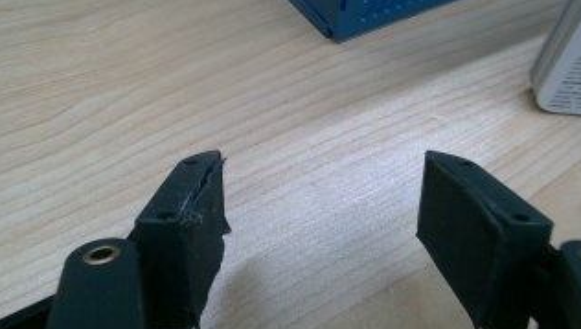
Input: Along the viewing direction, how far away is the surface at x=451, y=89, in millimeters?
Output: 159 mm.
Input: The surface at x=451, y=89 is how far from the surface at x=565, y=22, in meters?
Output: 0.042 m.
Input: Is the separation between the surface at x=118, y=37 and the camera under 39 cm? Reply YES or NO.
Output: YES.
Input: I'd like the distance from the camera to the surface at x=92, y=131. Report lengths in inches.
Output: 6.0 in.
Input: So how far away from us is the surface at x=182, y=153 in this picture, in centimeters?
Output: 14.4 cm.
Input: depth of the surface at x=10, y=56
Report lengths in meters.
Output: 0.180 m.
